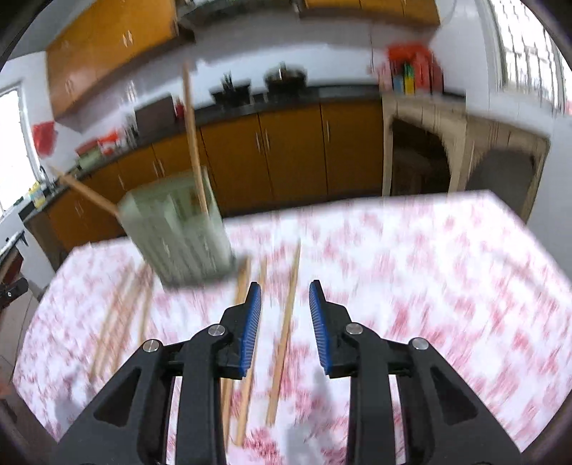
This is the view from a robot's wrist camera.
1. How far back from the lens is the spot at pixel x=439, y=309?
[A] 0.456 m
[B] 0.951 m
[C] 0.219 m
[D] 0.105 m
C
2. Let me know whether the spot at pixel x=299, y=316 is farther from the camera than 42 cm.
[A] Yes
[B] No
B
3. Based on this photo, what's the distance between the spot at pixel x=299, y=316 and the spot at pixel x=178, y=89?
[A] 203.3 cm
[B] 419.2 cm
A
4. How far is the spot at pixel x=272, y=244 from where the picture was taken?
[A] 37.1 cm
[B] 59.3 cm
A
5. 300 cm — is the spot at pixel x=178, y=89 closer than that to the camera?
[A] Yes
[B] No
A
